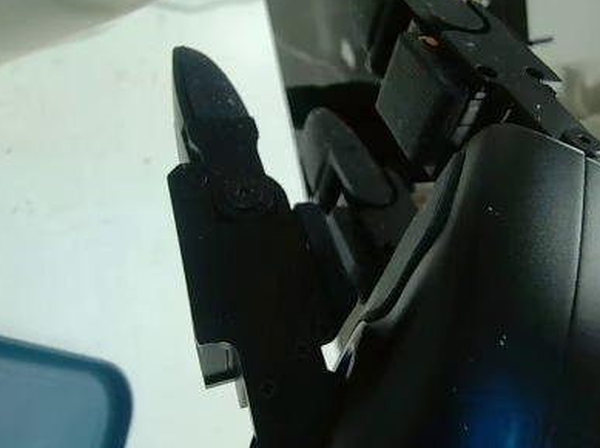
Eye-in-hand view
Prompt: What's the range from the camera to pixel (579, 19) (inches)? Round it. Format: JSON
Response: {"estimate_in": 122}

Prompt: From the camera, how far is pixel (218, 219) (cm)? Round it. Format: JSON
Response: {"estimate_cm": 8}

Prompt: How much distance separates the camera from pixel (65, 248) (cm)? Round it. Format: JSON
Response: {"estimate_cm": 28}

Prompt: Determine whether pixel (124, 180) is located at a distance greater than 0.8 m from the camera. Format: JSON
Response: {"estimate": false}

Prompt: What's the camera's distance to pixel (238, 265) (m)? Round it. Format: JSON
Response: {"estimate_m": 0.08}

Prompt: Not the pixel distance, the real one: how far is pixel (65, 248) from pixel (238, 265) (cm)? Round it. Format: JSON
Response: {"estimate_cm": 23}

